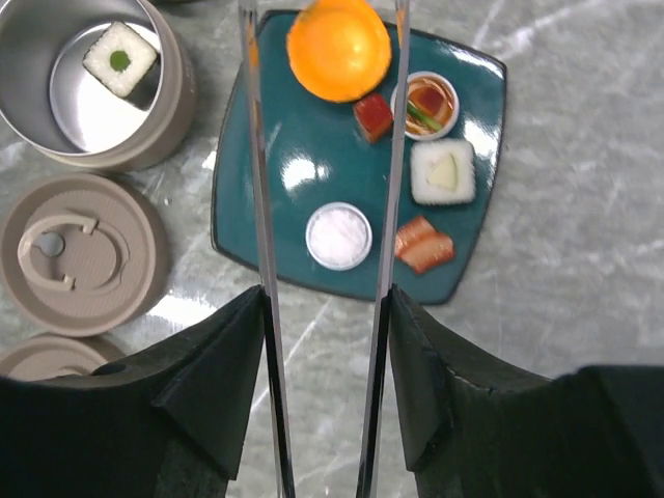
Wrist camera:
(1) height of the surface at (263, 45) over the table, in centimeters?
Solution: It's 2.2 centimeters up.
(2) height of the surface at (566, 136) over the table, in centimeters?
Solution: Its height is 0.0 centimeters.
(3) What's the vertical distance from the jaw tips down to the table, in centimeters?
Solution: The drop is 14.9 centimeters.
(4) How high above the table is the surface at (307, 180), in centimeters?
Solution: Its height is 1.5 centimeters.
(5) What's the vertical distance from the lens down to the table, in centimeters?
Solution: The camera is at 29.8 centimeters.
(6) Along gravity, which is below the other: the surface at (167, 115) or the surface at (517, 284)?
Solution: The surface at (517, 284) is lower.
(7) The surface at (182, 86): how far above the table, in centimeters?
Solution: Its height is 3.9 centimeters.
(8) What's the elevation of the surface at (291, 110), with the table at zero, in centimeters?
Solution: Its height is 1.6 centimeters.
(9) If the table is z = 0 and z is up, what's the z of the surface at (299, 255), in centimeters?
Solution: Its height is 1.8 centimeters.
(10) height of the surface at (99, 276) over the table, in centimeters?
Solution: It's 1.7 centimeters up.
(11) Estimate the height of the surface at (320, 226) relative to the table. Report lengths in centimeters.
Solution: Its height is 3.5 centimeters.
